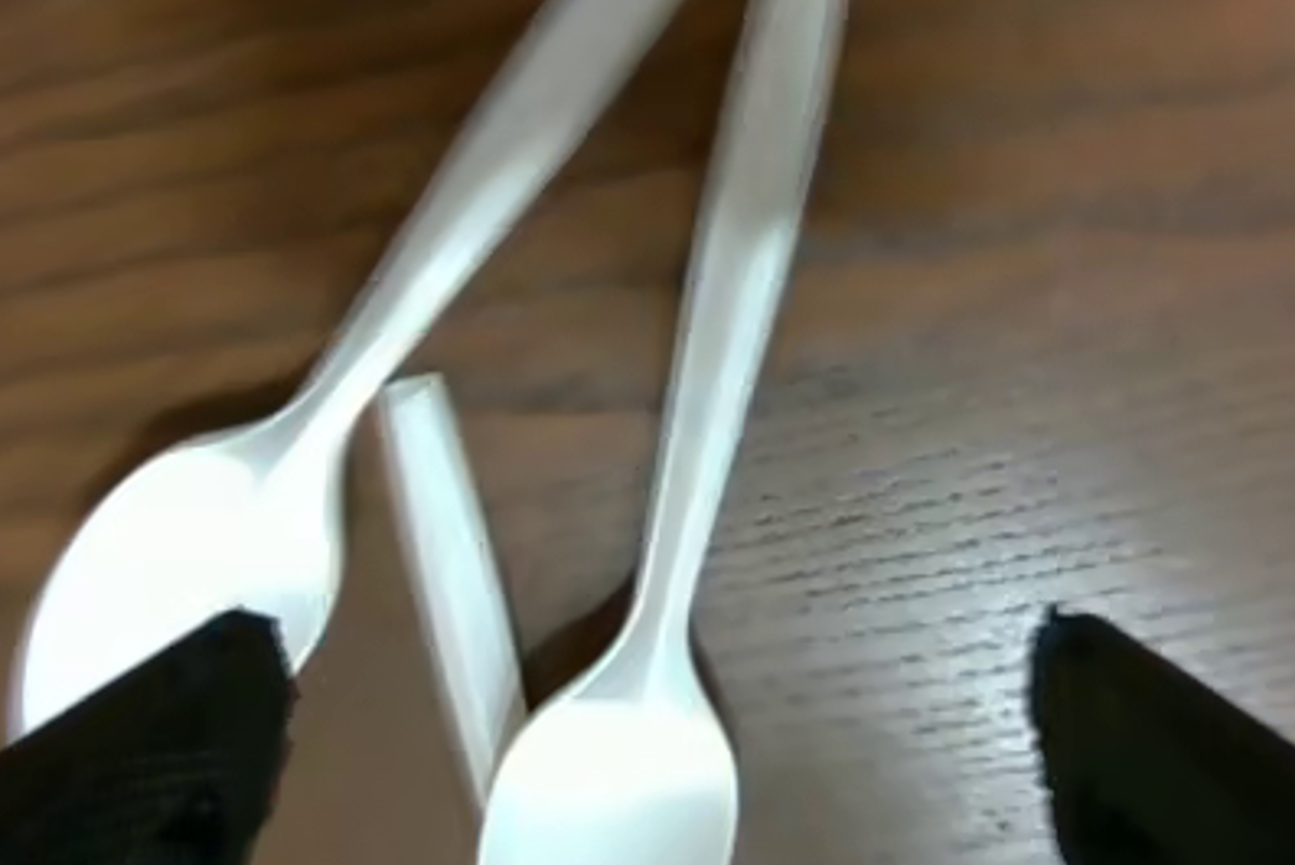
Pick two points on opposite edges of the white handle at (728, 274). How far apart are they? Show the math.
Actual size ≈ 1.2 cm
Edges: (692, 266), (781, 286)
Apparent size = √((781 − 692)² + (286 − 266)²) = 91 px
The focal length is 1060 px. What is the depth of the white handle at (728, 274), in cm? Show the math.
Distance from the camera = focal length × actual size / apparent size = 1060 × 1.2 / 91 = 14.0 cm
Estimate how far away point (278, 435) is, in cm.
15.0
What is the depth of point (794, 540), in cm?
15.4
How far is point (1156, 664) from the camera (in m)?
0.08
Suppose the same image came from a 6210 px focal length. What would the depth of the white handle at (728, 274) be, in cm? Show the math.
Distance from the camera = focal length × actual size / apparent size = 6210 × 1.2 / 91 = 81.9 cm
